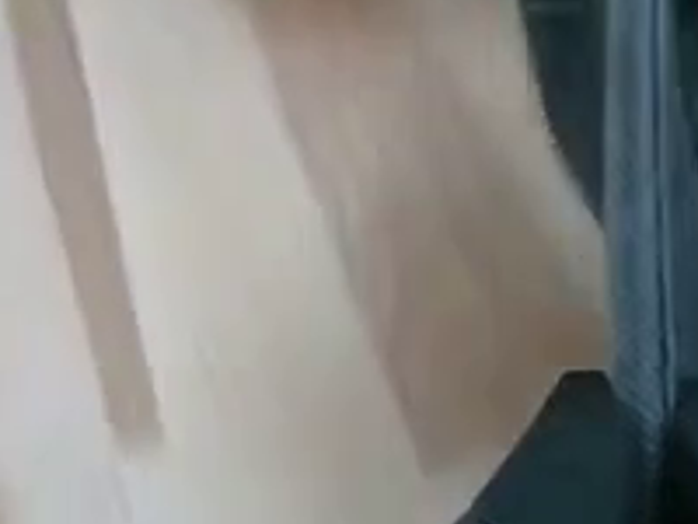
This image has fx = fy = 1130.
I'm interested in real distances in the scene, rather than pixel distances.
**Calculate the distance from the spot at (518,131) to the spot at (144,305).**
9.6 centimeters.

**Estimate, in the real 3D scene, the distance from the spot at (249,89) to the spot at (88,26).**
5.3 centimeters.

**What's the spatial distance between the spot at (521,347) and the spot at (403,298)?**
2.8 centimeters.

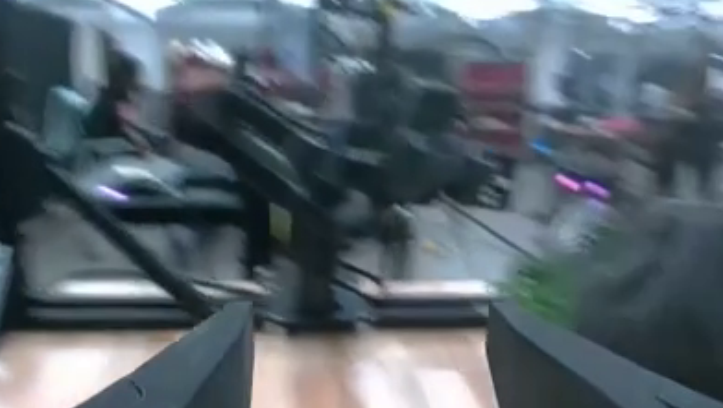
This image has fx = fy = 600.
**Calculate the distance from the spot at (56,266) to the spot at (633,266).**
67.5 centimeters.

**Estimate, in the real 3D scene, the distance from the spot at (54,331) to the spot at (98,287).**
11.2 centimeters.

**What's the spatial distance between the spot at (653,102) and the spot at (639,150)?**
32.2 centimeters.

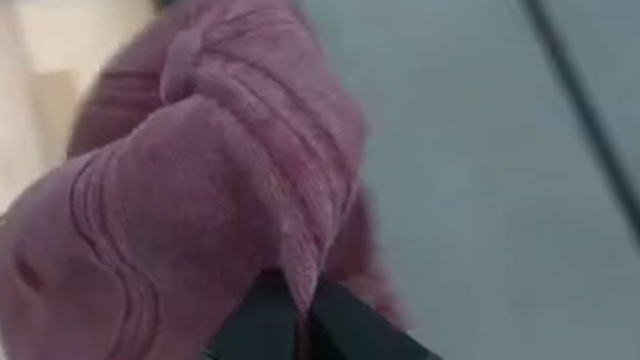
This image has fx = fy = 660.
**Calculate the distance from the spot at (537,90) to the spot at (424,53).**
35.0 centimeters.

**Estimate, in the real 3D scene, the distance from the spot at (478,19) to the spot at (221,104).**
184.0 centimeters.

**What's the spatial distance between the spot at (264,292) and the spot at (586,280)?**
176.2 centimeters.

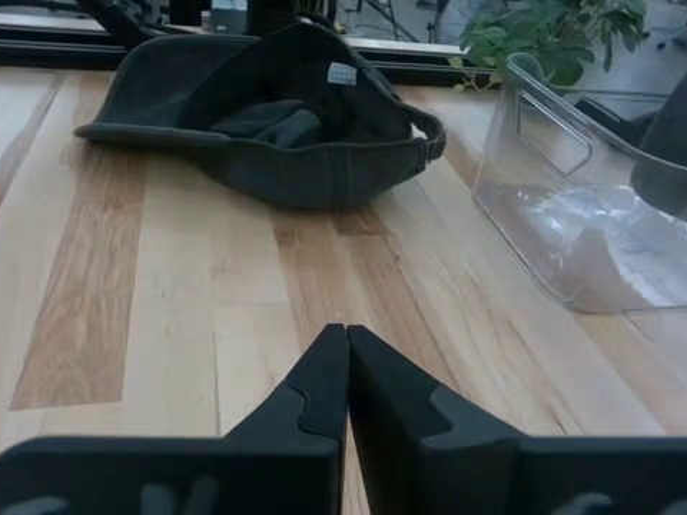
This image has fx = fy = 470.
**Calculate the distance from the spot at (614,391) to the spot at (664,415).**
2.5 centimeters.

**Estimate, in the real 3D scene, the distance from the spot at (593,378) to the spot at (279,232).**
20.4 centimeters.

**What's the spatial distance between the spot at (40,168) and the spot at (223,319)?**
20.1 centimeters.

